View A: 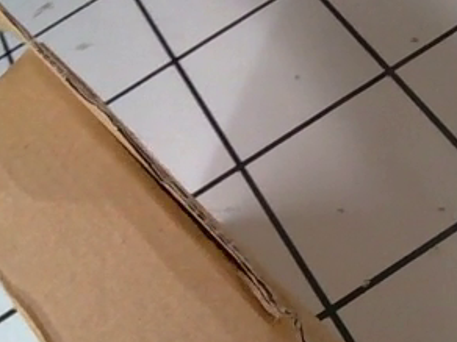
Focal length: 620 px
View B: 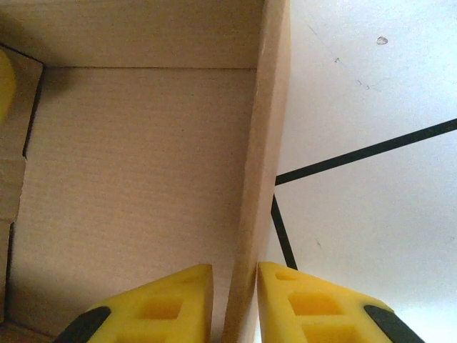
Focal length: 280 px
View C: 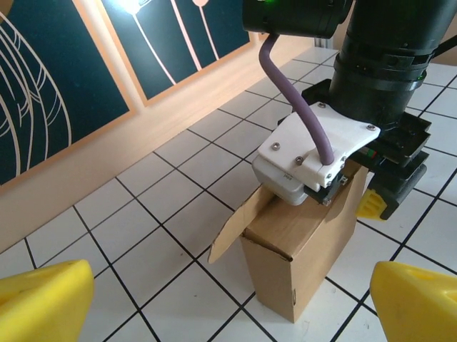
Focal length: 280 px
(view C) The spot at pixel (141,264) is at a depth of 434 millimetres.
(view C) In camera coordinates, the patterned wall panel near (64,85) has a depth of 479 millimetres.
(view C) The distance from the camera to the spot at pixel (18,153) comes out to 475 millimetres.
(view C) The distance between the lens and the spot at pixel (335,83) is 208 millimetres.
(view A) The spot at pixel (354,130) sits 333 millimetres from the camera.
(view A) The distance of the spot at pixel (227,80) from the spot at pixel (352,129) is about 90 millimetres.
